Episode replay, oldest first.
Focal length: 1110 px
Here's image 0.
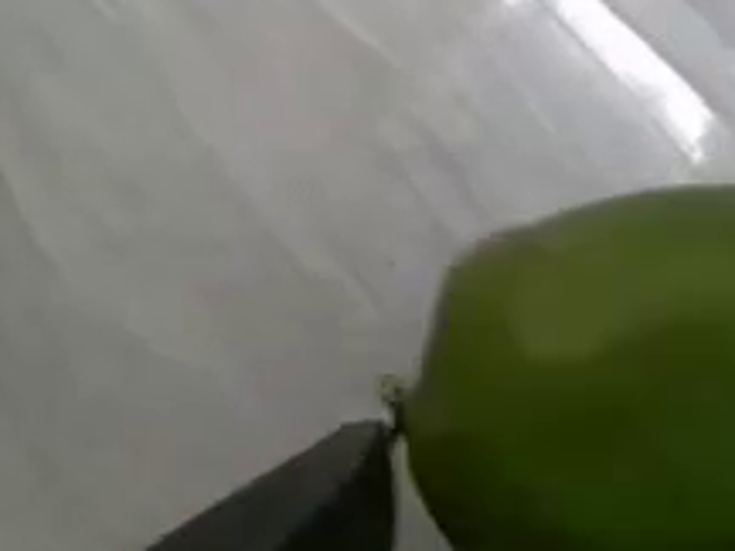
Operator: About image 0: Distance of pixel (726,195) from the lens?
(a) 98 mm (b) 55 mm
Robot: a
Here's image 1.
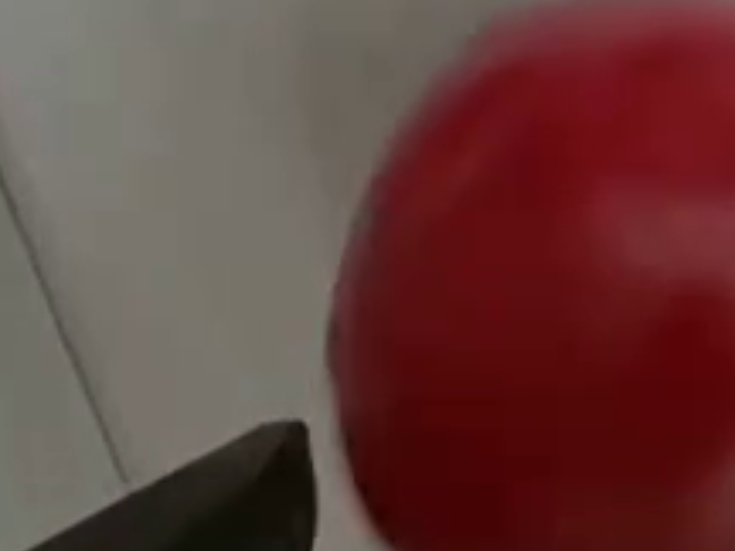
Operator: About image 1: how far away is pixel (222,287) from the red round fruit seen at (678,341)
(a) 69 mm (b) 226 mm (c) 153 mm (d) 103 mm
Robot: a
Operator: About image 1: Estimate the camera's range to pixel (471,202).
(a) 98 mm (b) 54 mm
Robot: a
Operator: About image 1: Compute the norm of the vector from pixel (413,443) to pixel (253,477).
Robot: 14 mm
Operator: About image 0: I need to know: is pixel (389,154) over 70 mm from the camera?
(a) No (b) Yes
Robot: b
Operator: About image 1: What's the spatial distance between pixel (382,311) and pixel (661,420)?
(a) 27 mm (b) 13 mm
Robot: a
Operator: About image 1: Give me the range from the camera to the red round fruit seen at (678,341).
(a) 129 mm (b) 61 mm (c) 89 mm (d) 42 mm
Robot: c
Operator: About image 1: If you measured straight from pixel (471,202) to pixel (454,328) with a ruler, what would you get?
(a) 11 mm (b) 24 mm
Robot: a
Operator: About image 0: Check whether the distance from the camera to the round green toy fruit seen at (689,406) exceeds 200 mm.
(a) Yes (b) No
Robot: b
